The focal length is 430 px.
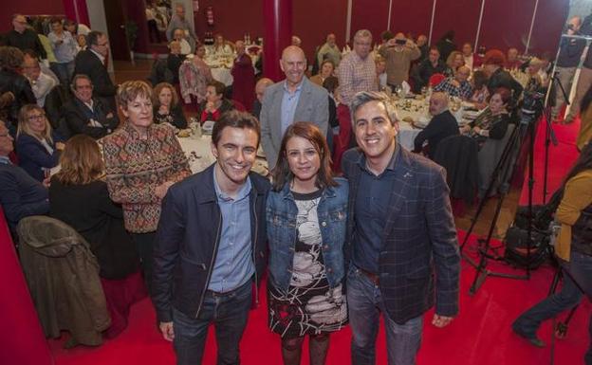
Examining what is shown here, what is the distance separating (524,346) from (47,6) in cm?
1245

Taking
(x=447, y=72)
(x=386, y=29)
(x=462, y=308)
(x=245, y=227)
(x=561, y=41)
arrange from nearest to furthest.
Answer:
(x=245, y=227) → (x=462, y=308) → (x=561, y=41) → (x=447, y=72) → (x=386, y=29)

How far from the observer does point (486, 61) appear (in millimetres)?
6863

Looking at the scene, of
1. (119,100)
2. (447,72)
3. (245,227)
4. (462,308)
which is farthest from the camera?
(447,72)

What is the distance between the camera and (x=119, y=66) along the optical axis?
1329 centimetres

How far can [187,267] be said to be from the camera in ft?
6.06

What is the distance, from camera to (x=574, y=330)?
3.08 meters

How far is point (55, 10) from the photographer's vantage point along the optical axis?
10977 millimetres

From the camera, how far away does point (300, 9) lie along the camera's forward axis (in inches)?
508

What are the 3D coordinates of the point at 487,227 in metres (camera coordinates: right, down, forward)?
(2.01, 0.47, 4.50)

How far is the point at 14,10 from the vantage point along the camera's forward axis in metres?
10.4

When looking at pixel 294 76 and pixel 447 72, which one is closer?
pixel 294 76

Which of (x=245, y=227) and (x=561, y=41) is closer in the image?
(x=245, y=227)

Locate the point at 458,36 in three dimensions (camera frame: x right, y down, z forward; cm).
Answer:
(446, -400, 1170)

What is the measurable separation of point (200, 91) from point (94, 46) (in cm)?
187

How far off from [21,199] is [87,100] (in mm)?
1748

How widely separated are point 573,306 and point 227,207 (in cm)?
229

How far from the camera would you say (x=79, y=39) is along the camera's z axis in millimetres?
8102

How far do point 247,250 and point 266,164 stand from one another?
6.12 ft

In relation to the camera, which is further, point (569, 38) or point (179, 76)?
point (179, 76)

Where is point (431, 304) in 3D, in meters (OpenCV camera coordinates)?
(0.64, 0.58, 2.02)

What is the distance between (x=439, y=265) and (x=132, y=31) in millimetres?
14538

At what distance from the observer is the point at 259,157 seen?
3.92 meters
